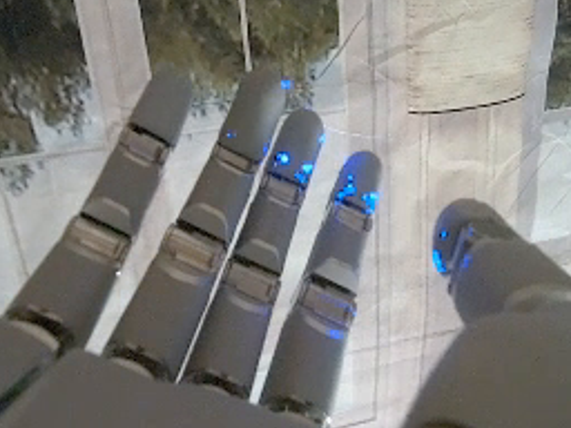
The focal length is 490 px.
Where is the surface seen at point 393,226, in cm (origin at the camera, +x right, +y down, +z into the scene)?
(9.6, 1.2, 45.4)

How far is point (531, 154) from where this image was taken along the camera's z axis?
0.479 m

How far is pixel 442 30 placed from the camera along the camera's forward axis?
42.4cm

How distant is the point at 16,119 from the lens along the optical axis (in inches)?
13.58

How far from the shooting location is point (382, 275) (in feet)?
1.521

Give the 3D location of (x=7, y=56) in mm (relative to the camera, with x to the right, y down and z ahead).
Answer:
(-188, -97, 335)

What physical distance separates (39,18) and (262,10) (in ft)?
0.507

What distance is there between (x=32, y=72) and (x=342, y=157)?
0.789 feet

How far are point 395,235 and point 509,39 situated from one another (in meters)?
0.175

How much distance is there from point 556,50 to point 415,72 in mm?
133

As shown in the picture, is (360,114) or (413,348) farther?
(413,348)

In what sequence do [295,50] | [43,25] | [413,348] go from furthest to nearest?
[413,348] → [295,50] → [43,25]

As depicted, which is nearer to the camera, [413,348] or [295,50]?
[295,50]

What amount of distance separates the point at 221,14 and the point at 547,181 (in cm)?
33.4

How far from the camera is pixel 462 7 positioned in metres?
0.424

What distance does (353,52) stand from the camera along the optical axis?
40.6 centimetres

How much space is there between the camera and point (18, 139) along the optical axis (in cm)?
34.8

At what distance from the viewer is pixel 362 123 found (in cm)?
42.3

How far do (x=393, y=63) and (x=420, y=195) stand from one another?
108mm

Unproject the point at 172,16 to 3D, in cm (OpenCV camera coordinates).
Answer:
(-8.1, -12.7, 36.1)

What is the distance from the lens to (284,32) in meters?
0.388

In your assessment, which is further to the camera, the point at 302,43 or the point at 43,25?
the point at 302,43

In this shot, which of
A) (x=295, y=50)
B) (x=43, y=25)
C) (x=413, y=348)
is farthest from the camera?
(x=413, y=348)
